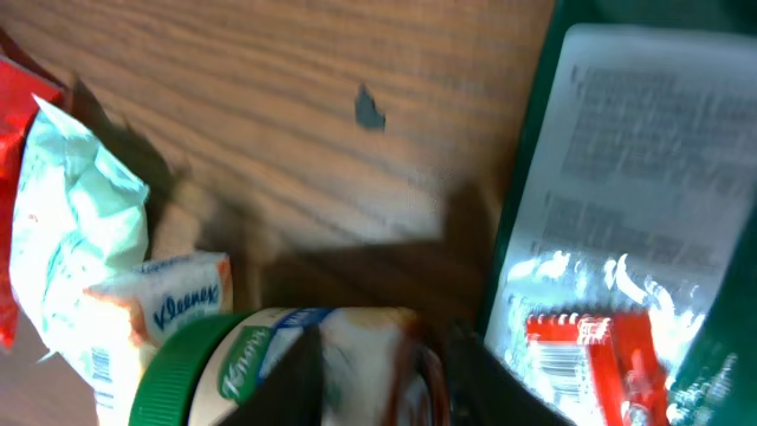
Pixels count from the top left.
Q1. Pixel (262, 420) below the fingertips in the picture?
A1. yes

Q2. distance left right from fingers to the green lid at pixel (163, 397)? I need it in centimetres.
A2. left: 6

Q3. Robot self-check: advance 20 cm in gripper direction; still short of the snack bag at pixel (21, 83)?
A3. no

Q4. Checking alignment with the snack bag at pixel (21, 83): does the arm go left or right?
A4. left

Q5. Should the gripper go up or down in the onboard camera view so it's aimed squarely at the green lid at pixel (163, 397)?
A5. down

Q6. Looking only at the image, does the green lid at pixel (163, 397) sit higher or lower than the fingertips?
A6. lower

